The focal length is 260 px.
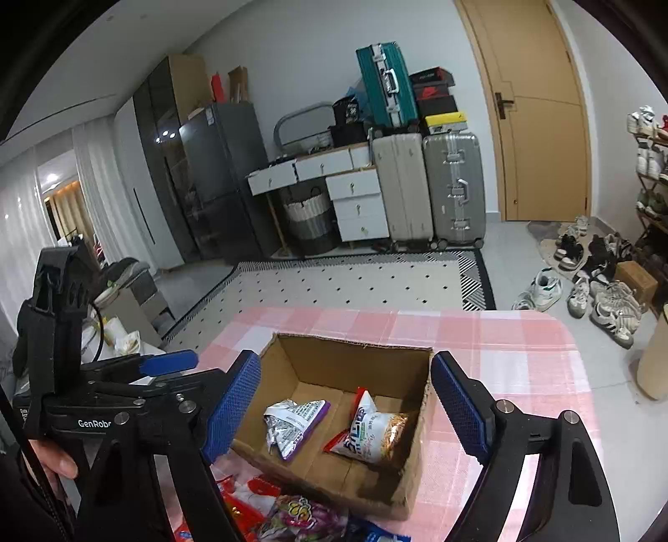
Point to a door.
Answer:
(543, 125)

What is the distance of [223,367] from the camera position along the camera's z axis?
43.5 cm

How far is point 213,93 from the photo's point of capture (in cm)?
170.3

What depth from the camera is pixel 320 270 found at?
1763 mm

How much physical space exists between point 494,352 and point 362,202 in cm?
152.0

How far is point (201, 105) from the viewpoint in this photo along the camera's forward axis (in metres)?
1.78

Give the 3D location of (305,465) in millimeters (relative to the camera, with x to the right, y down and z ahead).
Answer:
(-45, 203, 242)

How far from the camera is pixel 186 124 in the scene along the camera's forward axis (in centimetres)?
161.4

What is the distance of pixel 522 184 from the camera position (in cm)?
165.8

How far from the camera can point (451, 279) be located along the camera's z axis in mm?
1298

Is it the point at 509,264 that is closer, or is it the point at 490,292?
the point at 490,292

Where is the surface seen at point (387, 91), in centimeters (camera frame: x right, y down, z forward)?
(26.6, -123.2, 122.7)

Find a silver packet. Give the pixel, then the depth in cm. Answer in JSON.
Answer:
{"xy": [292, 421], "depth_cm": 24.7}

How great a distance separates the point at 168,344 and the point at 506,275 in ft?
7.14

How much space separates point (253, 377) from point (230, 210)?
88.99 inches

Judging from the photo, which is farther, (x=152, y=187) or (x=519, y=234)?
(x=152, y=187)

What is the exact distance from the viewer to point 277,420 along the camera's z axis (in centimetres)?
24.8

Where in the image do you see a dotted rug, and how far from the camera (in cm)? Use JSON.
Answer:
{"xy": [355, 284], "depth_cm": 149.2}

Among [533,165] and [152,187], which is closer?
[533,165]

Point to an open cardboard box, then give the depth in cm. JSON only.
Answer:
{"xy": [355, 349], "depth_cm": 28.0}

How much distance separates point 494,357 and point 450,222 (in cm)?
140.8
